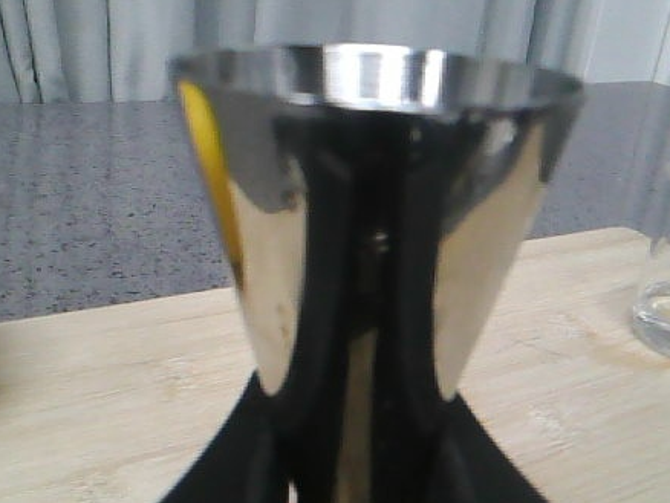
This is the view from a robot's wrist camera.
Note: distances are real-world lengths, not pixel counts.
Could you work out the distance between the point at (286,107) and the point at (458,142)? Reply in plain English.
Straight-line distance, the point at (286,107) to the point at (458,142): 1.4 centimetres.
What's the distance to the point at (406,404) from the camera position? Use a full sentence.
The distance from the camera to the point at (406,404) is 8.0 centimetres.
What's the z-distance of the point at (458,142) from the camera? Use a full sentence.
The depth at the point at (458,142) is 6.1 centimetres.
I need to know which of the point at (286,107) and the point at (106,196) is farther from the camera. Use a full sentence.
Between the point at (286,107) and the point at (106,196), the greater distance from the camera belongs to the point at (106,196).
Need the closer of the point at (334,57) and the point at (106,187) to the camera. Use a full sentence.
The nearer to the camera, of the point at (334,57) and the point at (106,187), is the point at (334,57).
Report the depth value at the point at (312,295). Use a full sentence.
From the look of it, the point at (312,295) is 7.2 centimetres from the camera.
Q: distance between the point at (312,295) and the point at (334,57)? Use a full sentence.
The segment joining the point at (312,295) and the point at (334,57) has a length of 4.9 centimetres.
